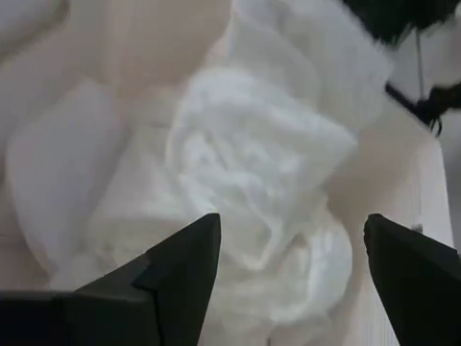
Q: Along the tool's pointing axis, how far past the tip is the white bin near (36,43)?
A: Roughly 15.3 cm ahead of the tips.
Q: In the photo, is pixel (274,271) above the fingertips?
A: No.
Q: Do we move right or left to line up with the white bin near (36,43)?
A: Left, as far as I can tell.
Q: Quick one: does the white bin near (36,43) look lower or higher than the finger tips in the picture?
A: The white bin near (36,43) is higher in the picture.
